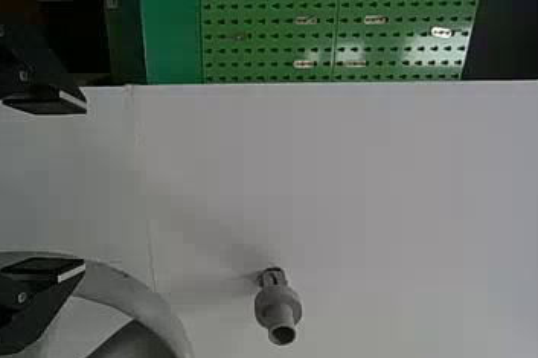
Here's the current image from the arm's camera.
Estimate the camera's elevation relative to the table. The camera is at 444 millimeters.
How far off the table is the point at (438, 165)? Its height is 0 millimeters.
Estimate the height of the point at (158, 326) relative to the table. It's 233 millimeters up.
